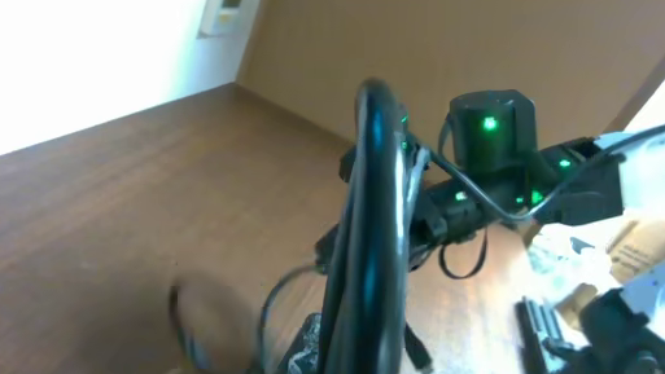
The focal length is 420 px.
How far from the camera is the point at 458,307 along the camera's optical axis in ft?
2.06

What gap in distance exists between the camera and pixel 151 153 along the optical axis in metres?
0.65

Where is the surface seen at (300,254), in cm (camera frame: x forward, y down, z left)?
(58.8, 9.4, 4.4)

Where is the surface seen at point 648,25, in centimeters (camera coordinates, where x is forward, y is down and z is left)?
(79.7, -31.7, -61.9)

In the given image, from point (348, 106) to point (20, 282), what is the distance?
0.77 metres

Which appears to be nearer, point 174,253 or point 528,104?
point 528,104

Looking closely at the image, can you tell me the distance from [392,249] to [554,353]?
63.4cm

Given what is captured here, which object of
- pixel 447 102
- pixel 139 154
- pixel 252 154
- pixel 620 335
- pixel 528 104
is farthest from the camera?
pixel 447 102

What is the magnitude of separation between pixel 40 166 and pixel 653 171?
670 mm

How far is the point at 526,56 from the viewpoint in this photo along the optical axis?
87.1cm

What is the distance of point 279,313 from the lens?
18.91 inches

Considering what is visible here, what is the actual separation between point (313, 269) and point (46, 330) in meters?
0.30

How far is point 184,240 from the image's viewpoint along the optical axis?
52.1 cm

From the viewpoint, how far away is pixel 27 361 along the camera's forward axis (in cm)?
33.5

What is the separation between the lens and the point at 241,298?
0.48 meters

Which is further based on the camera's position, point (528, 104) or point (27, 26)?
point (27, 26)

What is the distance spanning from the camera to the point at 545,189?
371 millimetres

